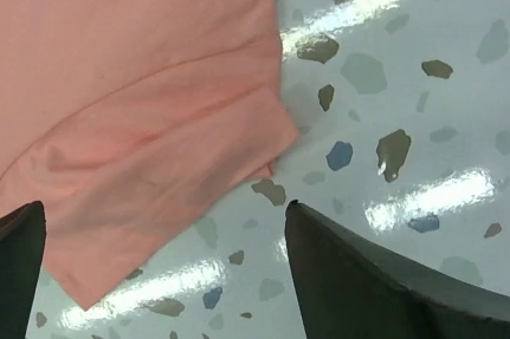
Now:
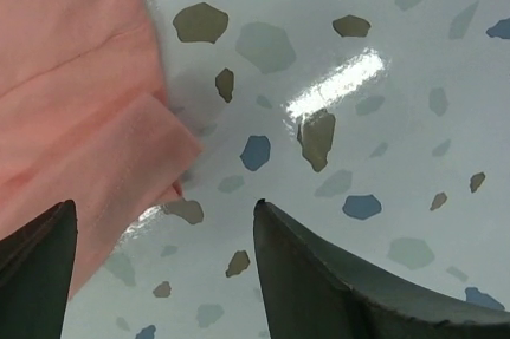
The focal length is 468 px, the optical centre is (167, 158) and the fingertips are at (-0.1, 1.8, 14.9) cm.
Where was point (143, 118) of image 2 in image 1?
[259, 105]
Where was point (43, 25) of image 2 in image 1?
[200, 26]
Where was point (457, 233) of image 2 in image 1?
[507, 263]
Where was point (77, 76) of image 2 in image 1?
[215, 67]
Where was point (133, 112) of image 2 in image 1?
[252, 100]
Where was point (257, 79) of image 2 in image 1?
[352, 97]
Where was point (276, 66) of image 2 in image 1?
[369, 90]
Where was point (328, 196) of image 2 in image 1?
[394, 205]
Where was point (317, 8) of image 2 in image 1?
[411, 51]
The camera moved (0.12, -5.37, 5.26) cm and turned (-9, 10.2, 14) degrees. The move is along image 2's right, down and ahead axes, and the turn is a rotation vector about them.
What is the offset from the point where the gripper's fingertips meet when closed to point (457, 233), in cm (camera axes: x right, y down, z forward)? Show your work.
Match in image 1: (507, 263)
Lens distortion: small
With the camera's turn undone = (507, 263) rotated by (9, -10.2, -14) degrees = (396, 116)
Shift in y = 116 - 233 = -117 px
Pixels from centre = 116 - 158 = -42 px
Depth = (focal length × move down - pixels from centre × move ahead) / shift = (468 × (-5.37) - (-42) × 5.26) / (-117) = (-2513.16 - (-220.92)) / (-117) = -2292.24 / (-117) = 19.6 cm
Right of the camera ≈ 12.3 cm
Down from the camera ≈ 3.2 cm
From the fingertips = (right, down, depth) - fingertips = (12.3, 3.2, 19.6) - (-0.1, 1.8, 14.9) = (12.4, 1.4, 4.7) cm
If I closed now, would that point be between the fingertips? no
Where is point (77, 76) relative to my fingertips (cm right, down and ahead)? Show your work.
Match in image 1: (215, 67)
Lens distortion: small
With the camera's turn undone = (215, 67) rotated by (9, -10.2, -14) degrees = (99, -11)
Shift in y = -11 - 76 = -87 px
Pixels from centre = -11 - 158 = -169 px
Depth = (focal length × move down - pixels from centre × move ahead) / shift = (468 × (-5.37) - (-169) × 5.26) / (-87) = (-2513.16 - (-888.94)) / (-87) = -1624.22 / (-87) = 18.7 cm
Right of the camera = (x - centre x) × depth / focal length = (77 - 167) × 18.7 / 468 = -3.6 cm
Down from the camera = (y - centre y) × depth / focal length = (76 - 158) × 18.7 / 468 = -3.3 cm
From the fingertips = (right, down, depth) - fingertips = (-3.6, -3.3, 18.7) - (-0.1, 1.8, 14.9) = (-3.5, -5.1, 3.8) cm
If I closed now, would that point be between the fingertips? no
